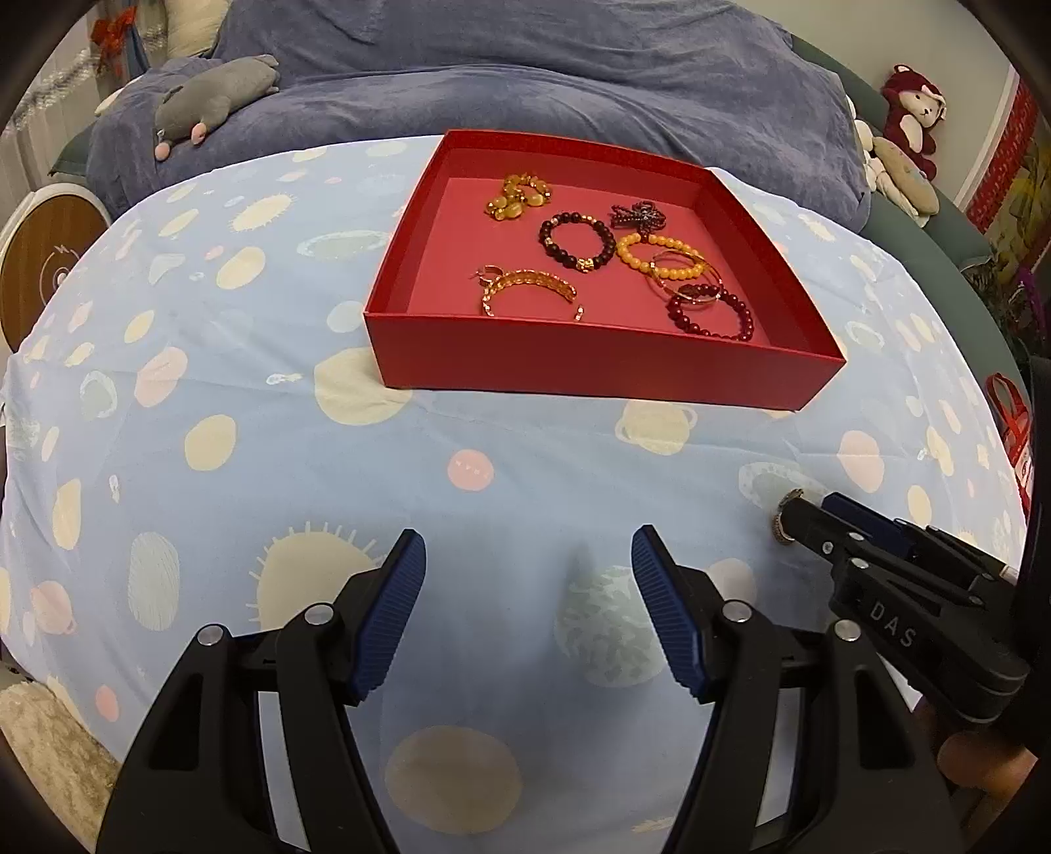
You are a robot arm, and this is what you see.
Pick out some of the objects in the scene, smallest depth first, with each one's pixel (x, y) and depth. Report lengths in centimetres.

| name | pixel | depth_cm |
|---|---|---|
| red box | [427, 328] | 15.3 |
| gold bangle bracelet | [493, 279] | 22.4 |
| dark red bead bracelet | [699, 295] | 24.7 |
| black bead bracelet | [563, 257] | 25.0 |
| gold bangle bracelet | [700, 295] | 25.3 |

